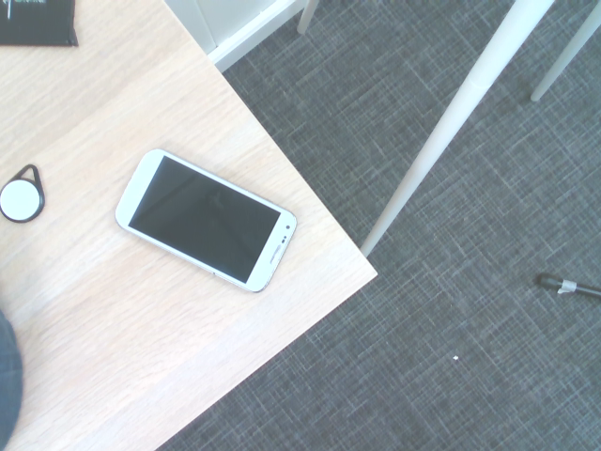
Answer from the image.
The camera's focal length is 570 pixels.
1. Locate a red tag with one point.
Red tag not found
2. Find the white phone and give the pixel.
(208,219)
3. Find the round white tag. Give the pixel, then the depth in millimetres.
(19,196), 414 millimetres
